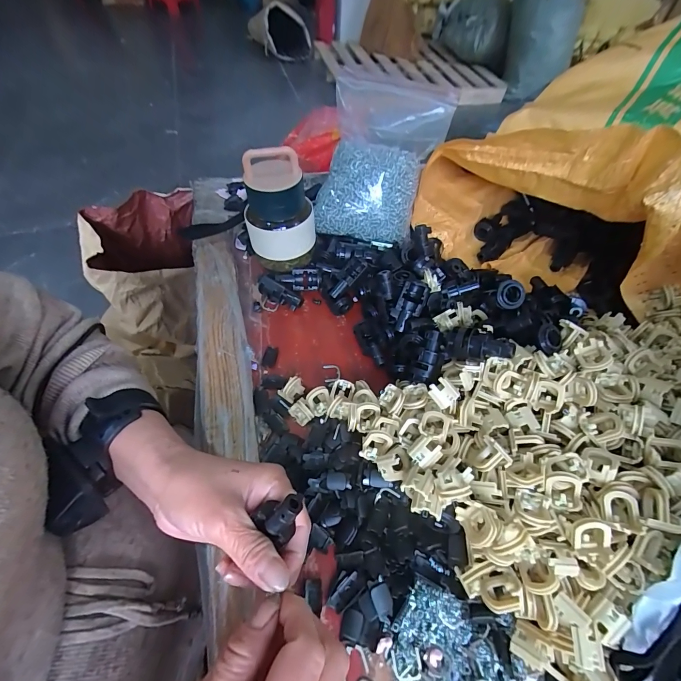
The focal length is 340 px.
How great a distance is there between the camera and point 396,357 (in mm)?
343

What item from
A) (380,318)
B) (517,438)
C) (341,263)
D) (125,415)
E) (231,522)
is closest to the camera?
(231,522)

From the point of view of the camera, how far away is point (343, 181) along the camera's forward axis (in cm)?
41.0

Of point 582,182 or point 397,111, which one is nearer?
point 582,182

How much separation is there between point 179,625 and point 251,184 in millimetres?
376

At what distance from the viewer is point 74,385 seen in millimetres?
241

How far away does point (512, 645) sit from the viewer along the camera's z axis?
0.22m

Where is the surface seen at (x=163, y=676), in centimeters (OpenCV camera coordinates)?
(-12.1, 23.1, 23.3)

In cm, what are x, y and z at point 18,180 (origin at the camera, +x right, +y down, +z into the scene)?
(-164.9, -81.7, 173.4)

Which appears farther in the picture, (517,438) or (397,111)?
(397,111)

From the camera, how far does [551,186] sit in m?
0.37

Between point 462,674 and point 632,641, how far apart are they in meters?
0.10

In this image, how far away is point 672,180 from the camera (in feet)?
0.89

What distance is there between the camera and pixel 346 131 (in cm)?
43.2

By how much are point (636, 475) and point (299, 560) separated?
0.23m

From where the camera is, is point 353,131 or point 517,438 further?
point 353,131

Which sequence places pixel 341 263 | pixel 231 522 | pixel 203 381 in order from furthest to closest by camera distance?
pixel 341 263 → pixel 203 381 → pixel 231 522

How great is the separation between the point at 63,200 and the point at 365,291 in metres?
2.00

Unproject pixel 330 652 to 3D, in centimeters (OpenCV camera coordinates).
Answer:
(-0.5, 15.1, 16.4)

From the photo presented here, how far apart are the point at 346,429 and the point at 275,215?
23.4cm

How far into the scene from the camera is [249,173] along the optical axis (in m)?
0.34

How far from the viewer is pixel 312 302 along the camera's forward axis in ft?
1.31

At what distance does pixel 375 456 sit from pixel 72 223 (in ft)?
6.71
